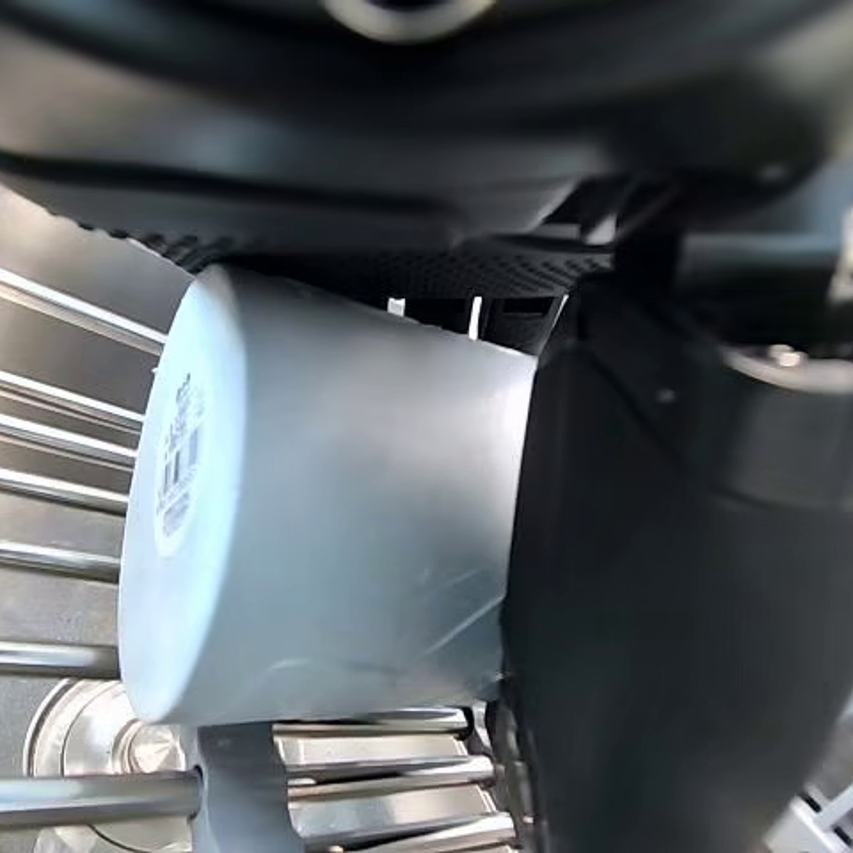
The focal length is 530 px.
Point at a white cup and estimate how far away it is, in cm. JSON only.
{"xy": [326, 480], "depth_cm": 6.6}
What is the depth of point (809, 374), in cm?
4.0
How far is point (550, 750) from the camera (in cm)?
6.5
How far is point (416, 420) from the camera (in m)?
0.07
